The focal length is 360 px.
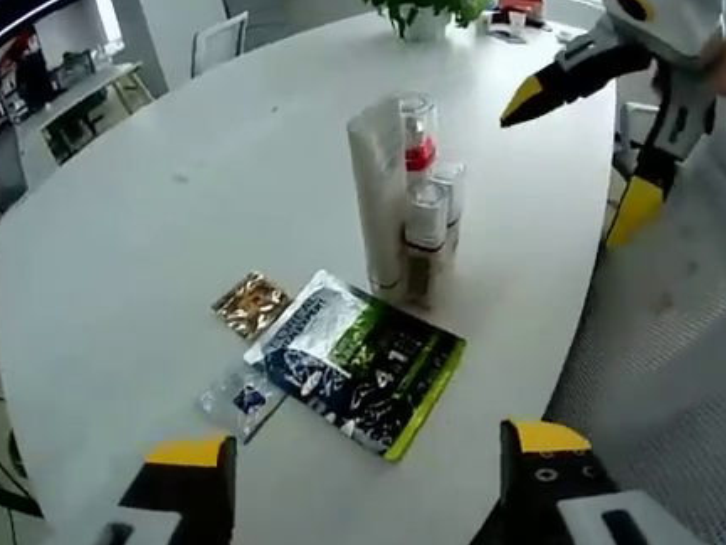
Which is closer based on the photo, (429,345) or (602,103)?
(429,345)

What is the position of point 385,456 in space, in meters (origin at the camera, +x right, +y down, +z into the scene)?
(0.017, 0.135, 0.236)

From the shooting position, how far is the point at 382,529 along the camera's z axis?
7.94 inches

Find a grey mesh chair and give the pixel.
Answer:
(671, 367)

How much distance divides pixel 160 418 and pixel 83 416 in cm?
11.0

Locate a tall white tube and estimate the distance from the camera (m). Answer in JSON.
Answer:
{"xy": [377, 190], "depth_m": 0.220}

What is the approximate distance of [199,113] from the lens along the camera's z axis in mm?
711

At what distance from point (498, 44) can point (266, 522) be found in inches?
48.89

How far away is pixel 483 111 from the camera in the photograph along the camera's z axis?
56.5cm

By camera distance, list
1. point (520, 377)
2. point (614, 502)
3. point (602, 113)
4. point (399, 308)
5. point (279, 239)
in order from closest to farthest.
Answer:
point (614, 502) < point (520, 377) < point (399, 308) < point (279, 239) < point (602, 113)

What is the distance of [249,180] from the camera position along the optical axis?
0.48 metres

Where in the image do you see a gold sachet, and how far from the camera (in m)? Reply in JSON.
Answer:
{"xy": [251, 305], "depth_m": 0.340}

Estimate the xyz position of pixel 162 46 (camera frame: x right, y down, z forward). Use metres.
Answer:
(-1.514, -1.697, 1.955)

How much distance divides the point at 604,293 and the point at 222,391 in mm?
376

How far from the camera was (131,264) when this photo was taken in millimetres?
399

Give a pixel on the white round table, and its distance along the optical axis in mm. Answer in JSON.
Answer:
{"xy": [184, 182], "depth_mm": 510}

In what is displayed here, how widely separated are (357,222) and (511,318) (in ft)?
0.65

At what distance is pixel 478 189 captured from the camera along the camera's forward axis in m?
0.42

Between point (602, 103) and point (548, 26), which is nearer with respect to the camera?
point (602, 103)

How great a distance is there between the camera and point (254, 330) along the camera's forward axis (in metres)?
0.32

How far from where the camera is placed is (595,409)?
0.766ft
